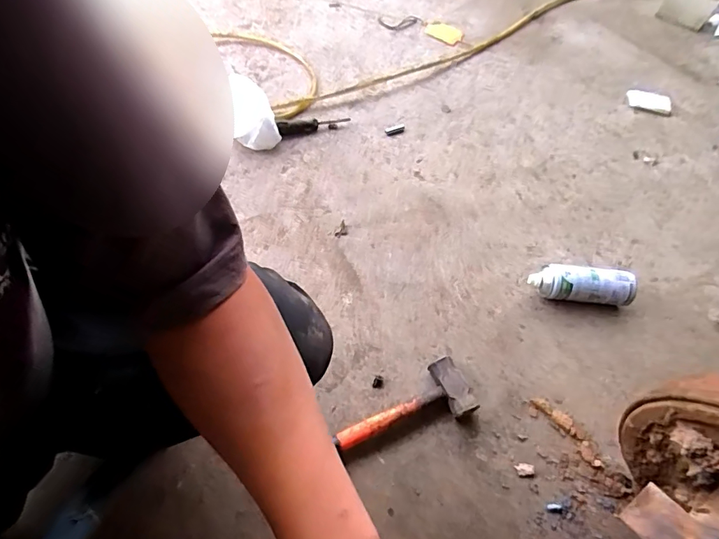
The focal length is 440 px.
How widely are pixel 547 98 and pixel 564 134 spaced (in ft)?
0.505

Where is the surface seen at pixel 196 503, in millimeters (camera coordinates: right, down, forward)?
(-232, 332, 633)

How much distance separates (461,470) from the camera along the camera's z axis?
68.7 centimetres

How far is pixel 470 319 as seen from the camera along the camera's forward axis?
818 millimetres

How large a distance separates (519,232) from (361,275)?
1.135 feet

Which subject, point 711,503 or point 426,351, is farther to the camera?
point 426,351

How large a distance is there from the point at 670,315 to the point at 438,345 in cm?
45.4

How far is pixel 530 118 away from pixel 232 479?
3.382 ft

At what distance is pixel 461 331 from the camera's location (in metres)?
0.804

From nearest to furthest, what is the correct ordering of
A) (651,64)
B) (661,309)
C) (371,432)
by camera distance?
(371,432) < (661,309) < (651,64)

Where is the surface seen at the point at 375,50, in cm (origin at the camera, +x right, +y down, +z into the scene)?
(4.5, -60.5, 123.0)

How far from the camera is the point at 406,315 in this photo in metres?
0.816

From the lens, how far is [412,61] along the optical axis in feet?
3.928

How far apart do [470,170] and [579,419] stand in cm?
56.3

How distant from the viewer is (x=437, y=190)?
971mm

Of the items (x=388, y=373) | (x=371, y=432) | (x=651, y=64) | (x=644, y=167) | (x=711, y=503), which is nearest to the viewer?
(x=711, y=503)

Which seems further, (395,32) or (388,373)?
(395,32)

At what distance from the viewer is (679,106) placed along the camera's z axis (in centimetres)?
112.1

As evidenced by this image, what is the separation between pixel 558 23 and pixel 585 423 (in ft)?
3.751

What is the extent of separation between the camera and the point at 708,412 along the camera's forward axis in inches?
19.94

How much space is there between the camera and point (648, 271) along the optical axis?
2.910ft

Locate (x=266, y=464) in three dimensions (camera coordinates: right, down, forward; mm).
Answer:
(-61, 127, 291)

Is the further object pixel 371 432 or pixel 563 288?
pixel 563 288
